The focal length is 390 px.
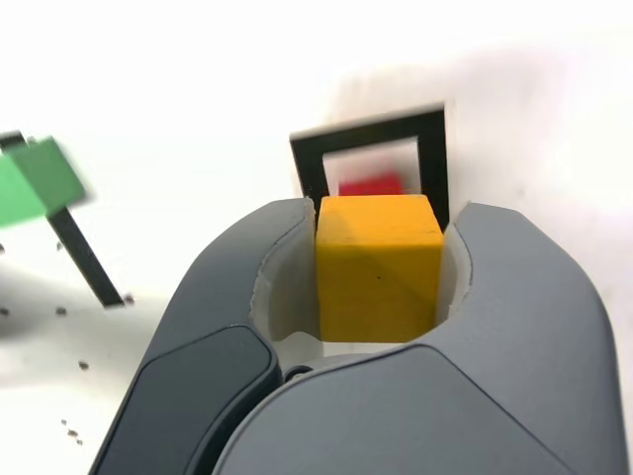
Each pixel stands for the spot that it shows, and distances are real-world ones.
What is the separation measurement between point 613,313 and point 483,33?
250 millimetres

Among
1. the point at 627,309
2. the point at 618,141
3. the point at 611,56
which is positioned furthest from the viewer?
the point at 627,309

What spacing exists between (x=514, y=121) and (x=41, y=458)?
0.594 m

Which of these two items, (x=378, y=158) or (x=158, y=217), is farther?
(x=158, y=217)

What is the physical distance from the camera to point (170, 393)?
0.065m

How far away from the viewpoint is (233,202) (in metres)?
0.272

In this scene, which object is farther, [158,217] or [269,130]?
[158,217]

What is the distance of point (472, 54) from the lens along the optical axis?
0.220 meters

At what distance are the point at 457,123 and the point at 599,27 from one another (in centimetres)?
8.6

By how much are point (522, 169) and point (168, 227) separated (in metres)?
0.250

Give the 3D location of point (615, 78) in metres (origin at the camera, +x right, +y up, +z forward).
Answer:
(0.177, 0.093, 0.224)

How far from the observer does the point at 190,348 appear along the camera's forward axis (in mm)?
73

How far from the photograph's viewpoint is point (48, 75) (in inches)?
9.17

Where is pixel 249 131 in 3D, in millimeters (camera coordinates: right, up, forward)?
(-41, 68, 246)

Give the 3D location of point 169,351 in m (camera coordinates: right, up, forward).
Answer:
(-0.027, -0.021, 0.072)

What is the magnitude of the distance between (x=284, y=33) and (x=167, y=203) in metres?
0.138

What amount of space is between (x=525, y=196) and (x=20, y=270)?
388mm

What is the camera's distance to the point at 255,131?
0.809 feet

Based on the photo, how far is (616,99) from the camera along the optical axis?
23.0cm

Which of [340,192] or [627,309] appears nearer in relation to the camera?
[340,192]

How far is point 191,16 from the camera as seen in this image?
0.215 meters

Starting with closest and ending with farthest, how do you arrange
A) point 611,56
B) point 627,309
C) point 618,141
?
1. point 611,56
2. point 618,141
3. point 627,309

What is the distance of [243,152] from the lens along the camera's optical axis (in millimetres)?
253
